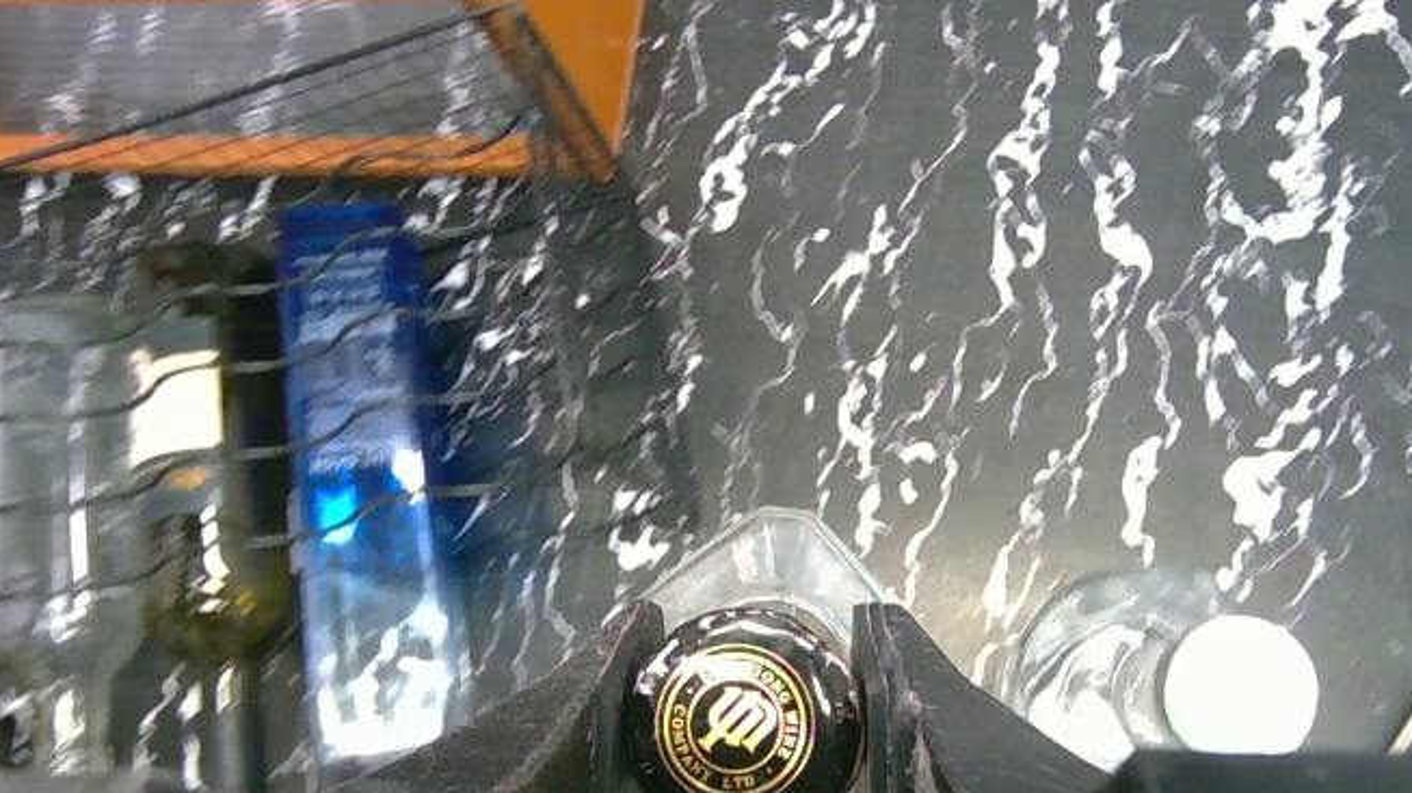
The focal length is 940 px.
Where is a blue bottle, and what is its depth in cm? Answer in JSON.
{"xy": [388, 657], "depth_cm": 41.3}
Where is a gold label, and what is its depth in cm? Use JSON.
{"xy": [738, 718], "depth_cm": 11.0}
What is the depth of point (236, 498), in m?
0.443
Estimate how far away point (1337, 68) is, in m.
0.484
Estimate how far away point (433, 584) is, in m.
0.425
